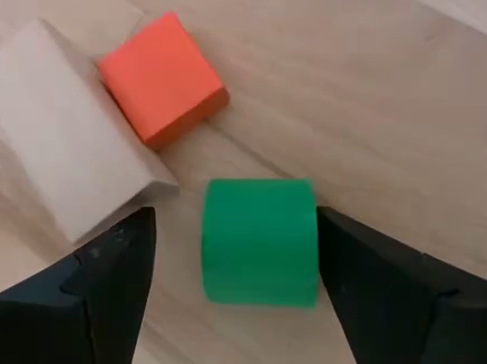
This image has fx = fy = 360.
**If a detector's box slid from the plain tan wooden block at x=94, y=170 onto the green block at x=260, y=240 by mistake, did it slide left or right?**
right

**In a horizontally flipped copy of this image, which side of the green block at x=260, y=240 would the plain tan wooden block at x=94, y=170 be on, left or right?**
right

**Suppose the image is rotated 180 degrees. Which of the green block at x=260, y=240 or the plain tan wooden block at x=94, y=170 would end up nearer the top edge?**
the green block

**With y measured upward from the image's bottom edge, which of the green block at x=260, y=240 or the plain tan wooden block at x=94, y=170 comes first when sorting by y descending?**
the plain tan wooden block

